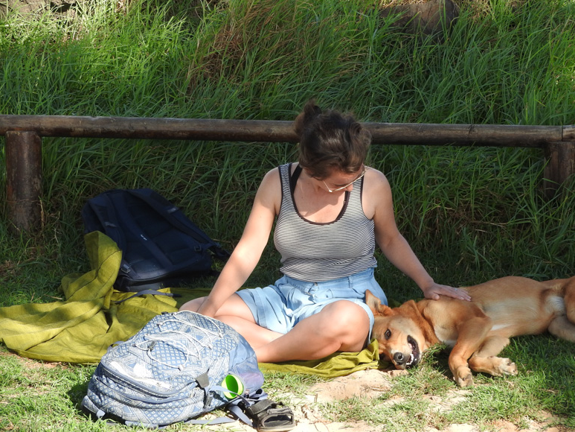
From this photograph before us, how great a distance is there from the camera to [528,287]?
3928 mm

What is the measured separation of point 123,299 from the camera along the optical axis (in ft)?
14.1

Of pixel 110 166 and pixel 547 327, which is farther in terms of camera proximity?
pixel 110 166

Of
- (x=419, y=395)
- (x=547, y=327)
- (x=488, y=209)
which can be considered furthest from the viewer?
(x=488, y=209)

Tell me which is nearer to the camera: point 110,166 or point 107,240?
point 107,240

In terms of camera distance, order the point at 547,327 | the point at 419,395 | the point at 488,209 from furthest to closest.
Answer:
the point at 488,209 > the point at 547,327 > the point at 419,395

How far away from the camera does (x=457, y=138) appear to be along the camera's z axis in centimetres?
464

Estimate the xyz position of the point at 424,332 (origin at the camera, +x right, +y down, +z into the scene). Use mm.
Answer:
(765, 650, 3708)

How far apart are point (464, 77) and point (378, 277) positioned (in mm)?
2193

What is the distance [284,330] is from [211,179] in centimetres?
216

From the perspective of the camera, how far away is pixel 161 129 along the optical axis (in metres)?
4.76

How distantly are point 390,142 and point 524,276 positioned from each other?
131 cm

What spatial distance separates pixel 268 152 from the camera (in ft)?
18.0

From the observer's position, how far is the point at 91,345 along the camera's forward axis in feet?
12.3

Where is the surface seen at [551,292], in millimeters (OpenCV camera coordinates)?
(1559, 450, 3903)

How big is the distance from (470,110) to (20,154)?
356 cm

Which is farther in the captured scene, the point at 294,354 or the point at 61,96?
the point at 61,96

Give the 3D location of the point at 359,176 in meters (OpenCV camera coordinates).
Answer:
(0.37, -0.20, 3.41)

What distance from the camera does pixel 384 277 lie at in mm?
4686

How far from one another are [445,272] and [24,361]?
2.85 metres

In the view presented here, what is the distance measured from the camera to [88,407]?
291 centimetres

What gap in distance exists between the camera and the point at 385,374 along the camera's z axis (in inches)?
138

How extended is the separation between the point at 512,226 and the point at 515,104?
122cm
